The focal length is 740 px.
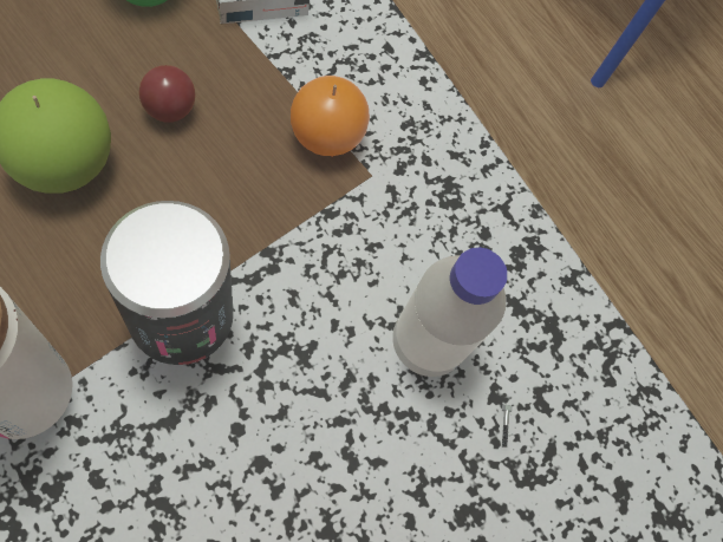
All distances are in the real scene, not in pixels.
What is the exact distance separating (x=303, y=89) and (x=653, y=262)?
0.981 metres

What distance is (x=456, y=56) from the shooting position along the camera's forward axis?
146.7cm

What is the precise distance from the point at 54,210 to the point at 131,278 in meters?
0.167

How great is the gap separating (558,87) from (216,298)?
1.202 meters

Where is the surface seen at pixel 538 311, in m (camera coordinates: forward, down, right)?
(0.561, 0.030, 0.131)

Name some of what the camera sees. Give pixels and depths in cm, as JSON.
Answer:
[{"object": "ball", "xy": [167, 93], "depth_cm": 54.4}, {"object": "can", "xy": [170, 280], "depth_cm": 41.4}]

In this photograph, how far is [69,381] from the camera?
18.76 inches

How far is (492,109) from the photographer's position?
4.689ft

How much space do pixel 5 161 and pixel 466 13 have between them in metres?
1.202

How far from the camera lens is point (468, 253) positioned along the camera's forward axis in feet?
1.392

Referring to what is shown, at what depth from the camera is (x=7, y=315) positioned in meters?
0.363

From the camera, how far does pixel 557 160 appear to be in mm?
1405

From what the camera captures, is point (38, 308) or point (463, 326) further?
point (38, 308)

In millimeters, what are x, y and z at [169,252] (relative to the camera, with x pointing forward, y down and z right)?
(421, -11, -111)

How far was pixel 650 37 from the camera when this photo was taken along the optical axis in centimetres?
155.1

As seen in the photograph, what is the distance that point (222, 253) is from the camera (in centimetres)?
42.5
